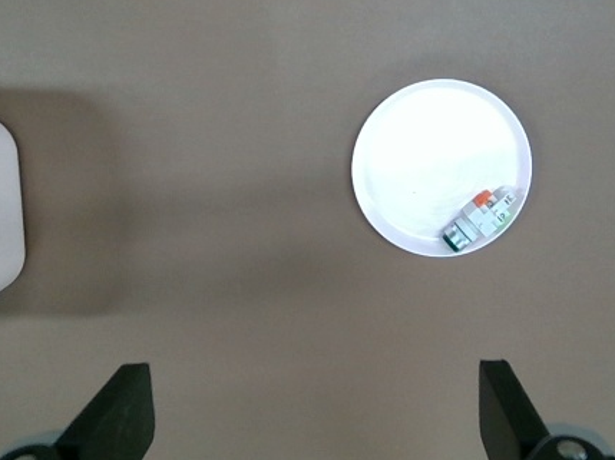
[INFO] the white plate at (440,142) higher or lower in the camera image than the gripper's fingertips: higher
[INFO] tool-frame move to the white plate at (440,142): right 0.11 m, then up 0.04 m, then forward 0.42 m
